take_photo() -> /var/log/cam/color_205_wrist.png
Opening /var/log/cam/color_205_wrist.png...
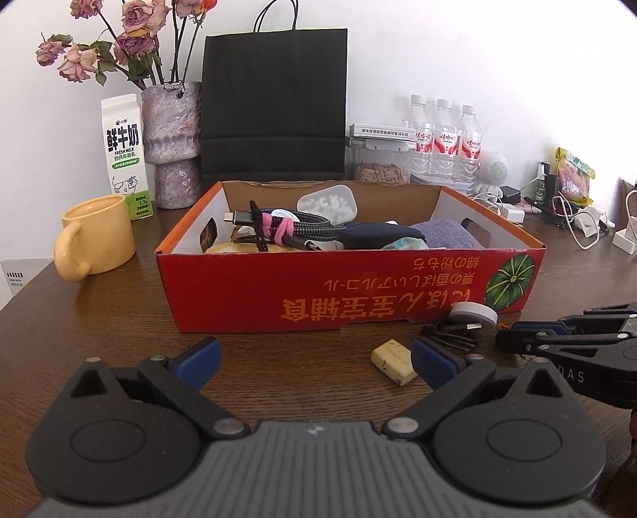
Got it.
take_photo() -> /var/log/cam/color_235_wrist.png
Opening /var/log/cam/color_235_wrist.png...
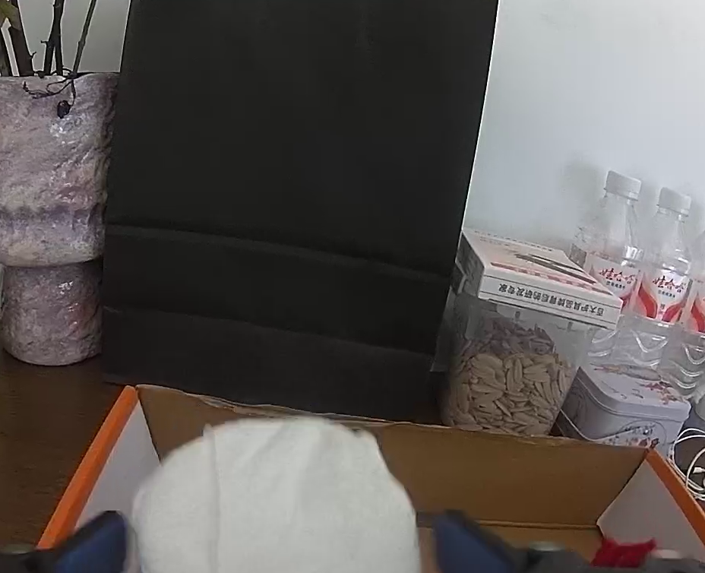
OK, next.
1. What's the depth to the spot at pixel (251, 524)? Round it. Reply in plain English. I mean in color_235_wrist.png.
I'd say 12cm.
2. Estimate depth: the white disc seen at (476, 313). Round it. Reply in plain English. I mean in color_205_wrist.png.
The camera is 20cm from the white disc seen at (476, 313).
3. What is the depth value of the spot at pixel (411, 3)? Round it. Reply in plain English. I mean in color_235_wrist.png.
Close to 35cm.
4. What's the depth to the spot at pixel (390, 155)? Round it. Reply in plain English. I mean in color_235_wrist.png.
It's about 38cm away.
